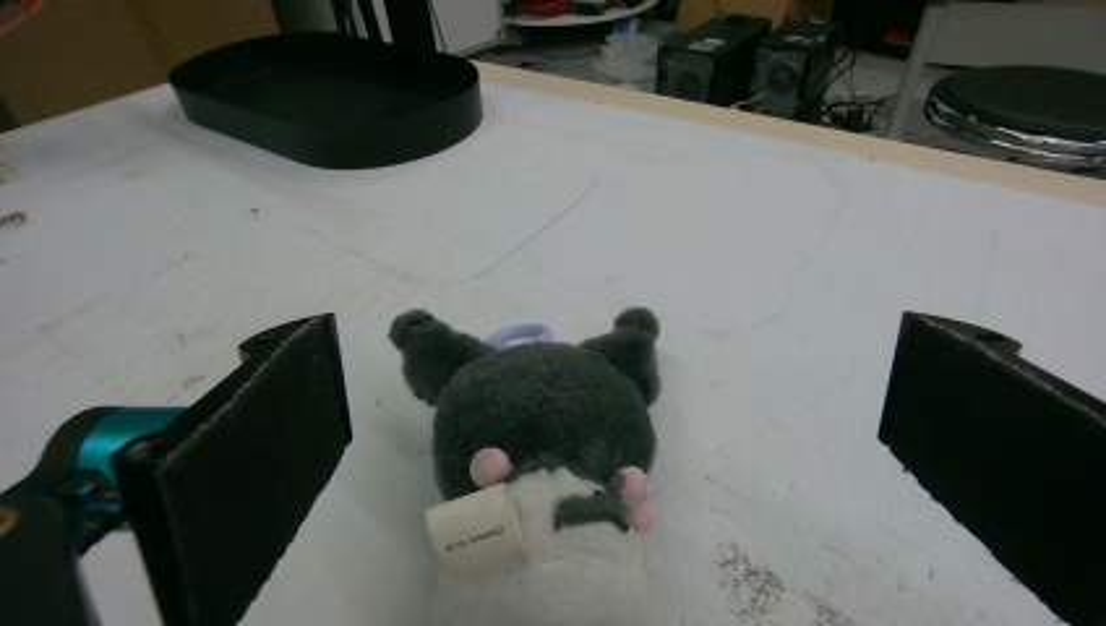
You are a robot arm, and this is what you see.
Q: Would turning the camera to the right make the black tray at (348, 103) drift toward the edge of the frame?
A: yes
Q: Cropping in from just one edge, from which edge, bottom or top, would the dark grey plush toy at (538, 402) survive longer than the cream sewn-in label at (478, 541)?
A: bottom
